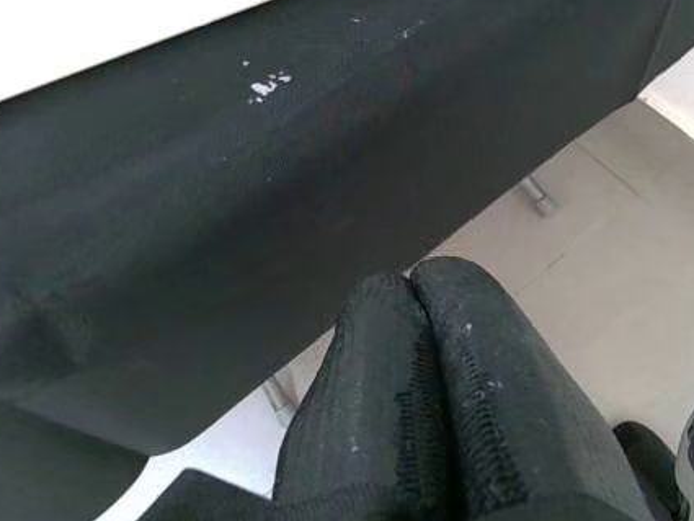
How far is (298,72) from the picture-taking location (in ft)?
0.633

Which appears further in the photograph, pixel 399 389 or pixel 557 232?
pixel 557 232

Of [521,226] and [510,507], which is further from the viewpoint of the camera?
[521,226]

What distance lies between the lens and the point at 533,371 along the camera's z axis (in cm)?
7.1

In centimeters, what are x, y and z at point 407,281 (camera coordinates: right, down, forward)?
(0.9, 0.3, 9.4)

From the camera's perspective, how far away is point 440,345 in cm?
8.0

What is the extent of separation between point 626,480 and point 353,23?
0.168m

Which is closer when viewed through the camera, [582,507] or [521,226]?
[582,507]

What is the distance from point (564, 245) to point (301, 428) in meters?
0.850

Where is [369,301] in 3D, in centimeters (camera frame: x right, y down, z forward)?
(0.3, 0.5, 8.8)

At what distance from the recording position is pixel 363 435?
0.218 ft

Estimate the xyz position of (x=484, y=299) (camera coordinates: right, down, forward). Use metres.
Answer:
(0.017, 0.005, 0.083)

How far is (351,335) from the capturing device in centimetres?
8.2

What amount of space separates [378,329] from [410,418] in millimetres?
14

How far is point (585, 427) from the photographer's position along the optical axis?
0.219 feet

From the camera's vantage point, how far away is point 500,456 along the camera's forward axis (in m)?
0.064

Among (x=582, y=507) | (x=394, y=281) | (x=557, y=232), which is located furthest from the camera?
(x=557, y=232)

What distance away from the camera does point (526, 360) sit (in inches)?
2.84

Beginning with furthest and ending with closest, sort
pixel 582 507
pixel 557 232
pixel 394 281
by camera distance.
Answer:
pixel 557 232 → pixel 394 281 → pixel 582 507

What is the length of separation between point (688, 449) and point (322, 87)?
1.476 ft

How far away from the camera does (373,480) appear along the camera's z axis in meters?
0.063
